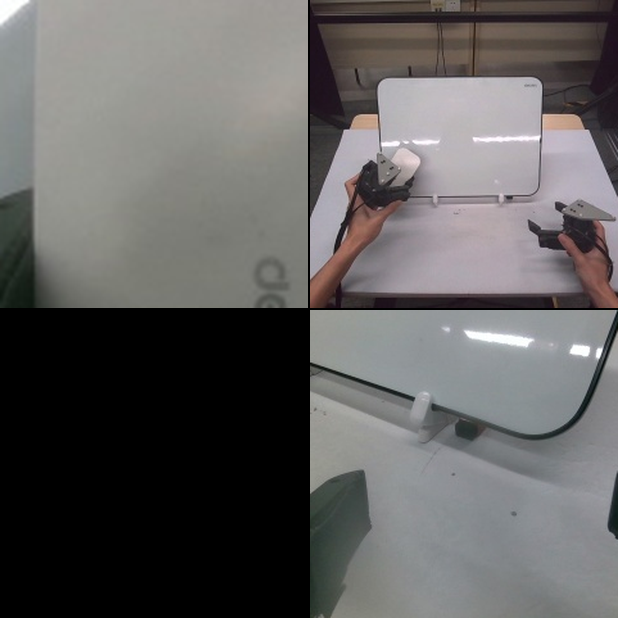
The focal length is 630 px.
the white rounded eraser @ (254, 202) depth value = 7.9cm.
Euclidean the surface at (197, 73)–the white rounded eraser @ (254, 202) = 1.8cm.
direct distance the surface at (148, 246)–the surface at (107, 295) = 0.8cm.
